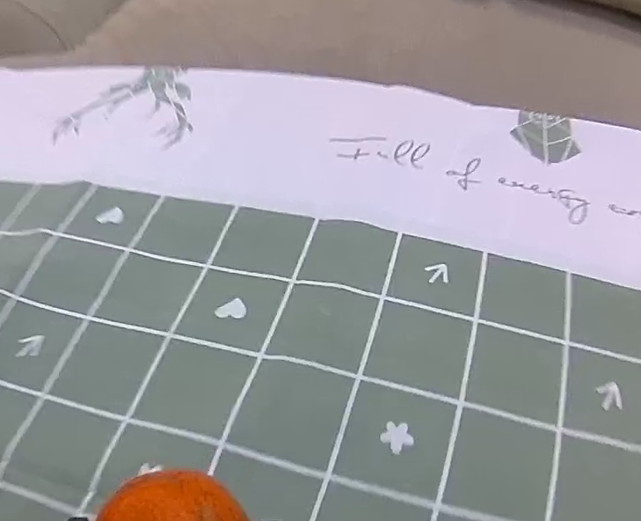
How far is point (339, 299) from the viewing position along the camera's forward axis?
1.053 feet

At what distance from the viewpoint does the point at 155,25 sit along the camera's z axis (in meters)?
0.563

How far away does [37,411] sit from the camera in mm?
280

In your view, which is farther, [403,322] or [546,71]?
[546,71]

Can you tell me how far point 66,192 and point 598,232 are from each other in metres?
0.318

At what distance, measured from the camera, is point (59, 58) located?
551mm

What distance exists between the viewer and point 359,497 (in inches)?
9.84

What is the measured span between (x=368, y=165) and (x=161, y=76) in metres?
0.195

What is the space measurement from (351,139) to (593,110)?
184 millimetres

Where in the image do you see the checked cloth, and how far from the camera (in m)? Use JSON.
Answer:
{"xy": [362, 360], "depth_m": 0.296}

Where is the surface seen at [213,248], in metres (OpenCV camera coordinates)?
(-0.057, -0.007, 0.351)

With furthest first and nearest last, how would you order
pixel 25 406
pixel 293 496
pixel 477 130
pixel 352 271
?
pixel 477 130, pixel 352 271, pixel 25 406, pixel 293 496

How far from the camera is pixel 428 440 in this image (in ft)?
0.876

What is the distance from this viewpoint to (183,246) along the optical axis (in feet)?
1.158

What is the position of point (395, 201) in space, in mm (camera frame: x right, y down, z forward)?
(43, -34, 372)

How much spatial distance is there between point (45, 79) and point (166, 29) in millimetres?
115

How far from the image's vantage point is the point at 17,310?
32.2 cm

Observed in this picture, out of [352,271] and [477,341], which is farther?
[352,271]
